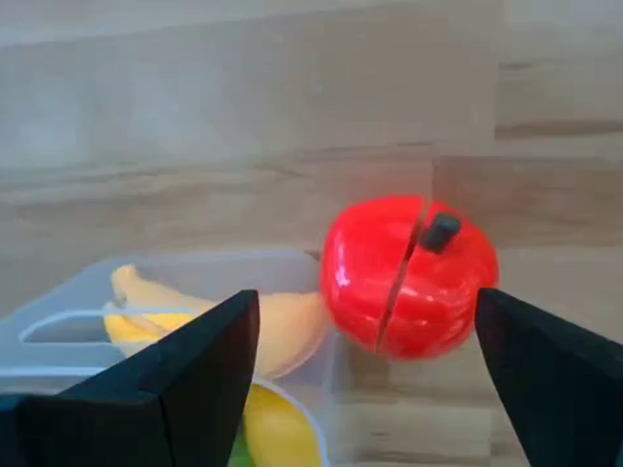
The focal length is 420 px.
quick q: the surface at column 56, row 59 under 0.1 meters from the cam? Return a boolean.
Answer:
false
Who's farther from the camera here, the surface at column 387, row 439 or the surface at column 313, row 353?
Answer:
surface at column 387, row 439
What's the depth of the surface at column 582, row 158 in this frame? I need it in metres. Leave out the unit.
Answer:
0.145
